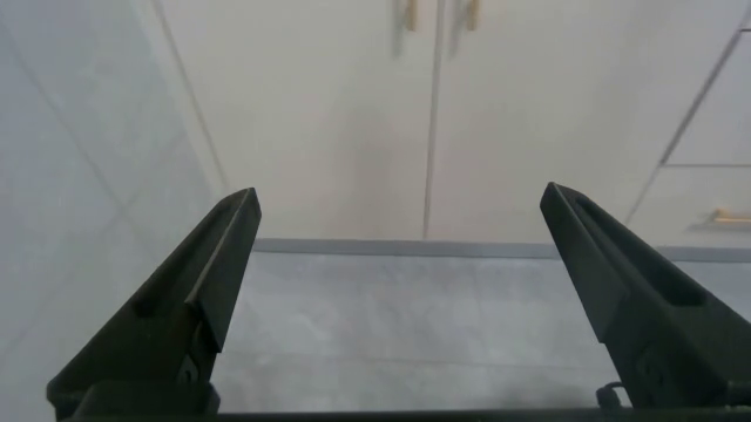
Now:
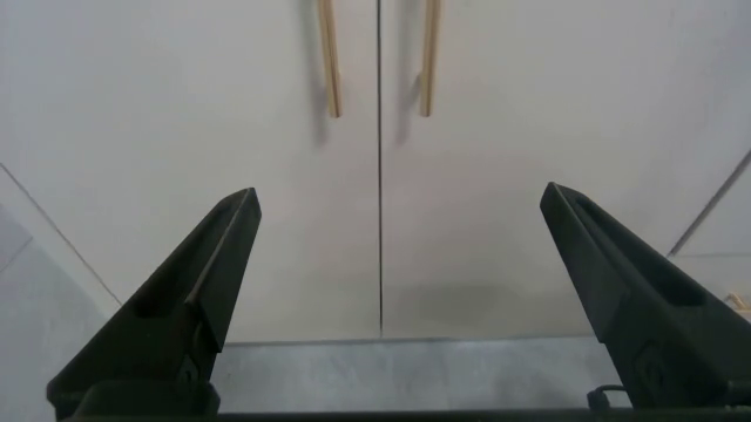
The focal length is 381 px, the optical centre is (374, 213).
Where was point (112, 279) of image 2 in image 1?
[236, 169]
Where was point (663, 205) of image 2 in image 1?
[649, 114]
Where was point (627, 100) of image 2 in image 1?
[611, 21]
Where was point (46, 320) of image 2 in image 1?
[193, 193]
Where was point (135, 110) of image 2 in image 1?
[284, 27]
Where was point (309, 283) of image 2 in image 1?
[377, 177]
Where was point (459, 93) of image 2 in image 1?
[494, 15]
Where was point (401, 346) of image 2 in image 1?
[441, 258]
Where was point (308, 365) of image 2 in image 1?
[365, 266]
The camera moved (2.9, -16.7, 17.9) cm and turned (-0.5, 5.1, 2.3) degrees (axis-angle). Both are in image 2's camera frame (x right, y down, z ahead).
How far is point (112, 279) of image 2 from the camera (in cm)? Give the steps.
In image 1: (236, 169)
Lens distortion: small
With the camera's turn undone = (236, 169) rotated by (0.5, -5.1, -2.3) degrees = (194, 170)
Shift in y = 170 - 279 = -109 px
Pixels from centre = 170 - 213 = -43 px
Depth = (focal length * move down - pixels from centre * move ahead) / shift = (381 * (-16.7) - (-43) * 17.9) / (-109) = (-6362.7 - (-769.7)) / (-109) = -5593 / (-109) = 51.3 cm
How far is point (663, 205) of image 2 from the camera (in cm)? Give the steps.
In image 1: (649, 114)
Lens distortion: small
With the camera's turn undone = (649, 114) rotated by (0.5, -5.1, -2.3) degrees = (597, 106)
Shift in y = 106 - 205 = -99 px
Pixels from centre = 106 - 213 = -107 px
Depth = (focal length * move down - pixels from centre * move ahead) / shift = (381 * (-16.7) - (-107) * 17.9) / (-99) = (-6362.7 - (-1915.3)) / (-99) = -4447.4 / (-99) = 44.9 cm
